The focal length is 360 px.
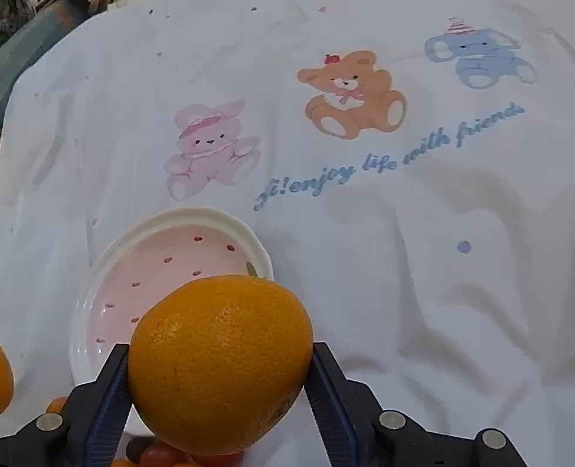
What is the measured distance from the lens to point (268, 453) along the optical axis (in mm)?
208

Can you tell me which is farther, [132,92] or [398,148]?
[132,92]

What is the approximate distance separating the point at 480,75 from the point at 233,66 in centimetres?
31.1

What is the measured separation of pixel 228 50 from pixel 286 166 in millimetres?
264

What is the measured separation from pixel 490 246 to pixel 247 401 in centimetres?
21.1

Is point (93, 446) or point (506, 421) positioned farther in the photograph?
point (506, 421)

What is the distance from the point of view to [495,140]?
0.26 meters

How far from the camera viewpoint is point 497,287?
0.21 meters

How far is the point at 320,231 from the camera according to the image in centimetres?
28.4

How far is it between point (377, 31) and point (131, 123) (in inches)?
13.65

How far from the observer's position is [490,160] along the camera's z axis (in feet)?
0.84

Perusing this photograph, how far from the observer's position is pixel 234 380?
0.09 m

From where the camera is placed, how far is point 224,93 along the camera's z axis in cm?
42.8

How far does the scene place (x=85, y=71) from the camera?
56.4cm

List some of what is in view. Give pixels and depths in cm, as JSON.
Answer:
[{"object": "white bedsheet", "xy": [412, 250], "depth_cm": 25.0}, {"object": "plate", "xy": [141, 291], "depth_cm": 31.6}]

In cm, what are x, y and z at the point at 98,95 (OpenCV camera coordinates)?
(-30.4, -23.8, 51.9)

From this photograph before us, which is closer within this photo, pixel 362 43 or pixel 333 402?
pixel 333 402

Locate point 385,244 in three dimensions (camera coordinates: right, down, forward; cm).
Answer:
(7.2, 0.7, 26.1)
